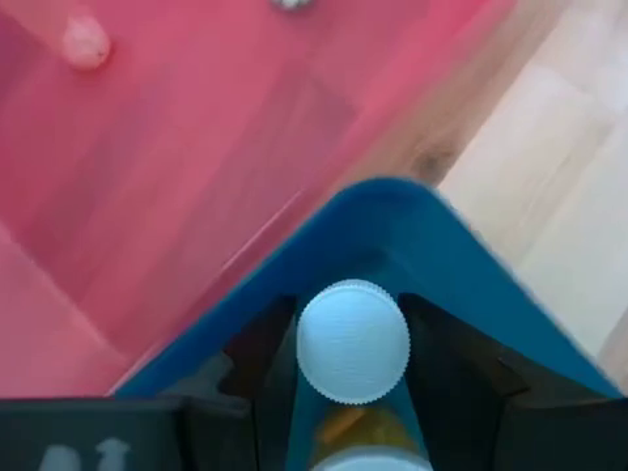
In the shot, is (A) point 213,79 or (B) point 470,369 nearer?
(B) point 470,369

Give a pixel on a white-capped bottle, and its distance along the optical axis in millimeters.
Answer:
(352, 342), 91 millimeters

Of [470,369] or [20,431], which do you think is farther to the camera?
[470,369]

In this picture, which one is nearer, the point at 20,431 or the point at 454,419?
the point at 20,431

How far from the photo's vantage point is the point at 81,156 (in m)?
0.171

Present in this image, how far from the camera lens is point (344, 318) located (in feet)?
0.302

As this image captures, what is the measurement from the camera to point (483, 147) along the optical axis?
0.564ft

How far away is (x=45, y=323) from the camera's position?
16.9 centimetres

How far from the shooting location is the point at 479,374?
64mm

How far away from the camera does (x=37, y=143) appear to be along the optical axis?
0.172 m

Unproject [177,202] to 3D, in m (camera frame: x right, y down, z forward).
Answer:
(-0.055, -0.013, 0.169)

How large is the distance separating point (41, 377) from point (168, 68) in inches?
5.37

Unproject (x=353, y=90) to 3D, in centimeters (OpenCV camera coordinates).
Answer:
(1.6, -6.0, 17.7)

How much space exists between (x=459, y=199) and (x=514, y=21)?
80mm

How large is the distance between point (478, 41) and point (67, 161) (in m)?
0.177

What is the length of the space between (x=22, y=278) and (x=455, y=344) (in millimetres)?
174

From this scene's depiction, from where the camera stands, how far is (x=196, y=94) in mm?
175

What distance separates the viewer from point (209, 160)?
17.1 cm
